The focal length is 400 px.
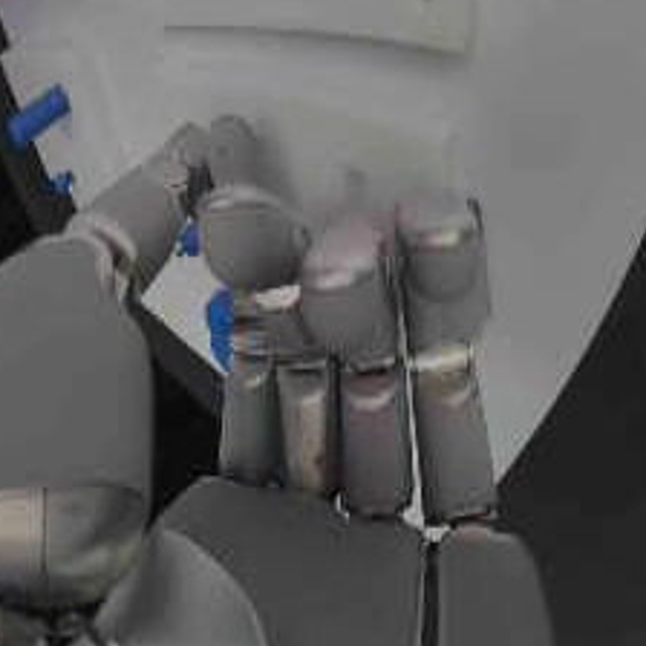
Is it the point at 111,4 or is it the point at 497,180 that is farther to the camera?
the point at 111,4

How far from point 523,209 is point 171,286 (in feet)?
0.774

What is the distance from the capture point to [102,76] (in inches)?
6.23

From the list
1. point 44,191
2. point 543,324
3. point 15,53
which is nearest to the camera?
point 543,324

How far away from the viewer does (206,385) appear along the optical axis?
1.186 feet

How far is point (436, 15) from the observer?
0.072m

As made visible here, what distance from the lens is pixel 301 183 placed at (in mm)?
122

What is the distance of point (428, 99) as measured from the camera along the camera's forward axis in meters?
0.093

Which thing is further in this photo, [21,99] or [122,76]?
[21,99]

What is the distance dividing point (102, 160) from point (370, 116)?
6.83 inches

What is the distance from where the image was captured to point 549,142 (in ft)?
0.272

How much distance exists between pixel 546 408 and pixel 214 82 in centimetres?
14.5

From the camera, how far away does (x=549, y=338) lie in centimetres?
11.4

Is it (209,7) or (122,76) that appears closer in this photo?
(209,7)

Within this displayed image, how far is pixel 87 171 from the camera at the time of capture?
21.1 centimetres

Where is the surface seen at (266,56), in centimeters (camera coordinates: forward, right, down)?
(10.9, -1.5, -6.6)

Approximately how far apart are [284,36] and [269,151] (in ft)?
0.101

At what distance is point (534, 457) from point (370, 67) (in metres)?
0.134

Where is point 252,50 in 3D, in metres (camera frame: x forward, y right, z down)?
(0.110, -0.020, -0.069)

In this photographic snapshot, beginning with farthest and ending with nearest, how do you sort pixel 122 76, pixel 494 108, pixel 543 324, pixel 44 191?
pixel 44 191 → pixel 122 76 → pixel 543 324 → pixel 494 108

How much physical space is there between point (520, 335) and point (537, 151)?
0.049m

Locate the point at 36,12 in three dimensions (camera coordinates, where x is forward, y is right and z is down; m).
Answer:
(0.155, -0.164, -0.148)

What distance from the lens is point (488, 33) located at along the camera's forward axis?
0.247 ft
